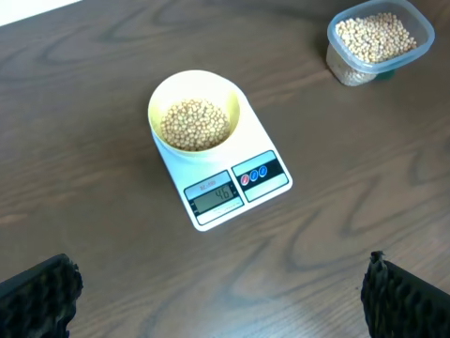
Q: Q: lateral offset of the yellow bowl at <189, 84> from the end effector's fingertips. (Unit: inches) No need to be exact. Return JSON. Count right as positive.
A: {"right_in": -2}
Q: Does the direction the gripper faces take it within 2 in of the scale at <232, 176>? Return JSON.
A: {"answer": false}
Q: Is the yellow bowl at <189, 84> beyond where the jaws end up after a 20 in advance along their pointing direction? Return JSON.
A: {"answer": false}
